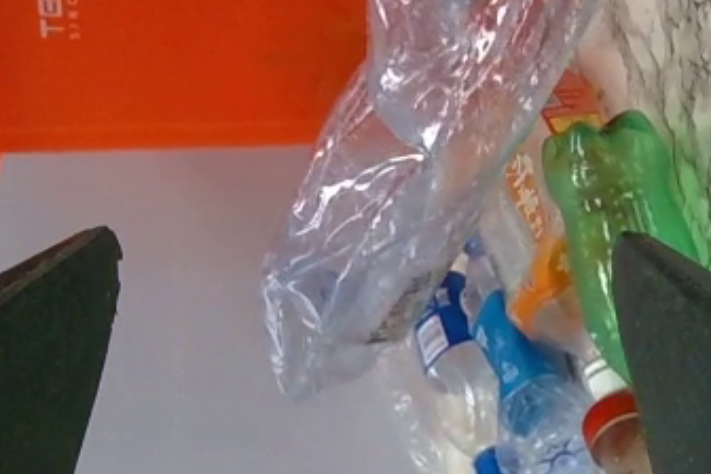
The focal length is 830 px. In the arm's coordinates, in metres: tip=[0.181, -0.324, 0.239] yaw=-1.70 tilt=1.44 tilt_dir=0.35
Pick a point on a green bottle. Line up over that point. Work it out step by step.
Green bottle: pixel (610, 176)
Spot straight below the gripper: (369, 250)
Gap right in the picture ~ -0.198 m (as if seen from straight overhead; perspective puts the point's pixel right of the landing spot)
Gap up in the picture ~ 0.053 m
Picture right, in the arm's axes = (cos(yaw), sin(yaw)) = (cos(-1.70), sin(-1.70)) = (-0.129, -0.992)
Picture up, in the arm's axes = (-sin(yaw), cos(yaw)) = (0.992, -0.129)
Move = gap right * picture right + gap up * picture up = -0.198 * (-0.129, -0.992) + 0.053 * (0.992, -0.129) = (0.078, 0.190) m
New position = tip + move = (0.181, -0.324) + (0.078, 0.190) = (0.259, -0.134) m
Distance to move = sqrt(0.078**2 + 0.190**2) = 0.205 m
Lined up before the move (within 0.02 m)? 0.205 >= 0.02, so no
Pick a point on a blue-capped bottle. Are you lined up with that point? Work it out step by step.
Blue-capped bottle: pixel (544, 453)
Spot straight below the gripper: (369, 250)
Gap right in the picture ~ -0.320 m (as if seen from straight overhead; perspective puts the point's pixel right of the landing spot)
Gap up in the picture ~ -0.091 m
Picture right, in the arm's axes = (cos(yaw), sin(yaw)) = (cos(-1.70), sin(-1.70)) = (-0.129, -0.992)
Picture up, in the arm's axes = (-sin(yaw), cos(yaw)) = (0.992, -0.129)
Move = gap right * picture right + gap up * picture up = -0.320 * (-0.129, -0.992) + (-0.091) * (0.992, -0.129) = (-0.049, 0.329) m
New position = tip + move = (0.181, -0.324) + (-0.049, 0.329) = (0.132, 0.005) m
Distance to move = sqrt((-0.049)**2 + 0.329**2) = 0.333 m
Lined up (within 0.02 m)? 0.333 >= 0.02, so no
